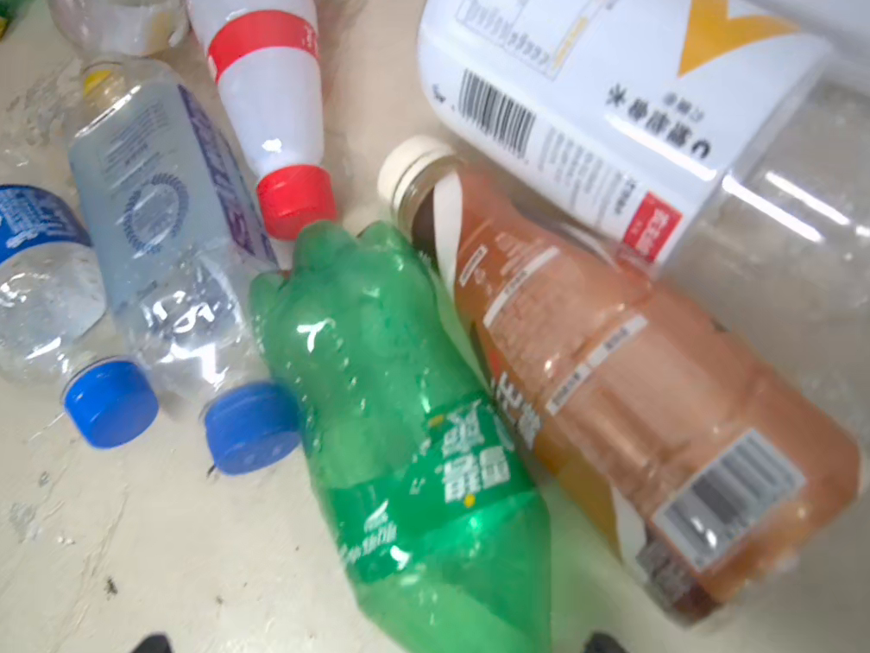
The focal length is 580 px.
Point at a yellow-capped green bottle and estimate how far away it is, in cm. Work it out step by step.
Position in the image: (419, 447)
Opposite edges: (339, 555), (530, 474)
Span in the image = √((530 - 339)² + (555 - 474)²) = 207 px
Real span ≈ 5.6 cm
Depth = focal length · real span / span in the image = 580 · 5.6 / 207 = 15.7 cm
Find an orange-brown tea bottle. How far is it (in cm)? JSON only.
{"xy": [633, 393], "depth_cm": 13.6}
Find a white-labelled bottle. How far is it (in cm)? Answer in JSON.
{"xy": [590, 72], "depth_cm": 15.2}
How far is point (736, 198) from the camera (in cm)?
14.4
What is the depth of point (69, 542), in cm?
26.2
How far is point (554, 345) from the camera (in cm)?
14.9
